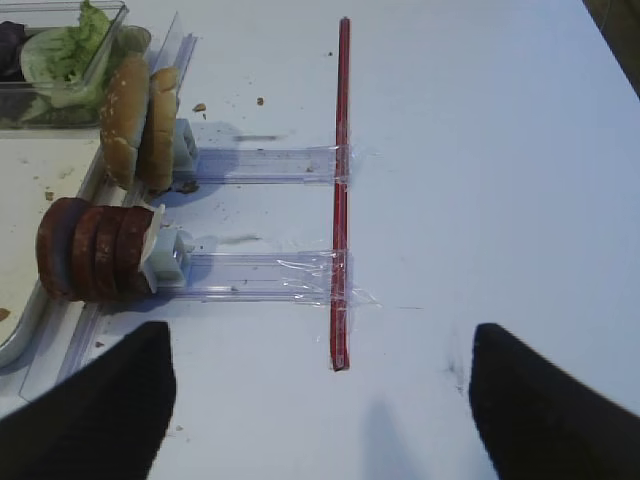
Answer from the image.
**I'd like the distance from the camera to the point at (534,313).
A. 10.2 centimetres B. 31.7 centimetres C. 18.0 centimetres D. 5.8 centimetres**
B. 31.7 centimetres

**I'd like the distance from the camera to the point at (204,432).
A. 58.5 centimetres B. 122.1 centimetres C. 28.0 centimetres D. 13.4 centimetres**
C. 28.0 centimetres

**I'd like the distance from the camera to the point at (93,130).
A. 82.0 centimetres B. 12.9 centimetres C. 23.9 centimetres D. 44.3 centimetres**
D. 44.3 centimetres

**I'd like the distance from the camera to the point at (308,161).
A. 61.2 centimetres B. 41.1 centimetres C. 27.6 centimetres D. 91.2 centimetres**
B. 41.1 centimetres

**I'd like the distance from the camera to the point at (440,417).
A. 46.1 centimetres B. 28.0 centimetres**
B. 28.0 centimetres

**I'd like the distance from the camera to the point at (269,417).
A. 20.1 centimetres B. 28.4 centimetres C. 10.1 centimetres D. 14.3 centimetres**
B. 28.4 centimetres

